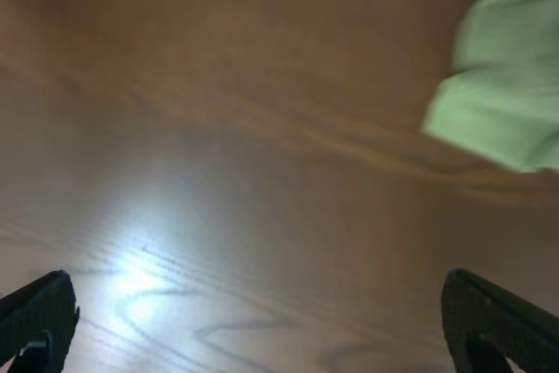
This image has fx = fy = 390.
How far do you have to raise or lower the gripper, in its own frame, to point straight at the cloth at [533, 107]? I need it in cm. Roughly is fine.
down: 3
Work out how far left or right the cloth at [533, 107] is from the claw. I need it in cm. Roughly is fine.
right: 25
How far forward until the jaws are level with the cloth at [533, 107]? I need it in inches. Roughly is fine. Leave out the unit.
10
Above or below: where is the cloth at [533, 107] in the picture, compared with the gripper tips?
above
